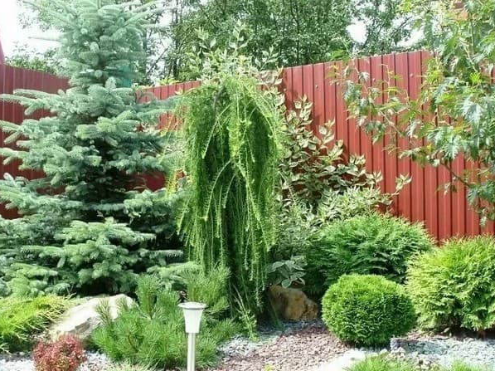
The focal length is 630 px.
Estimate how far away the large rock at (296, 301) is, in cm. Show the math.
Endpoints: (270, 301), (318, 308)
Real size ≈ 37.9 cm
Size in the image = sqrt((318 - 270)^2 + (308 - 301)^2) = 49 px
Distance from the camera = focal length * real size / size in the image = 630 * 37.9 / 49 = 487.3 cm
